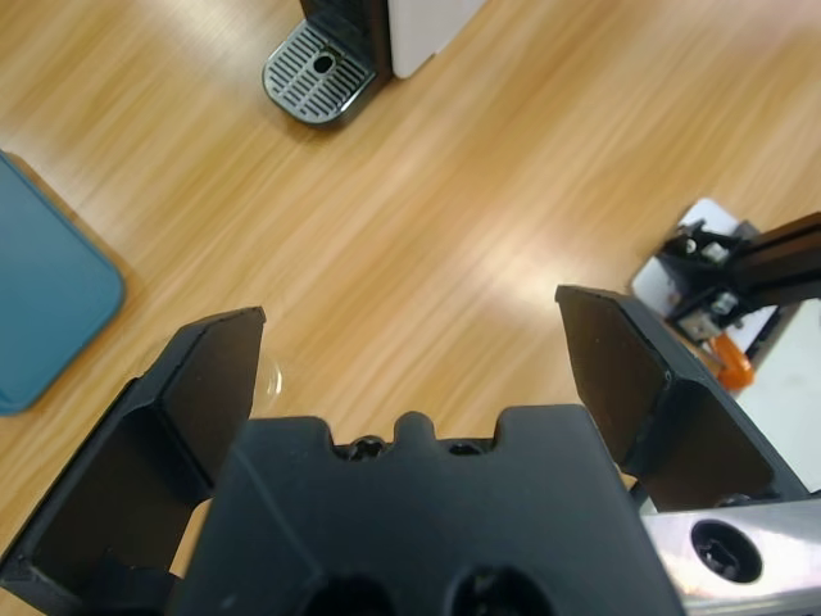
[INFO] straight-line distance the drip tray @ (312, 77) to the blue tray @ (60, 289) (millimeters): 290
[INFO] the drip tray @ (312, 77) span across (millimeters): 81
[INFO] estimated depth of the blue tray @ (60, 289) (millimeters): 334
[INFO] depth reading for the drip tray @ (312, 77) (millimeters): 324
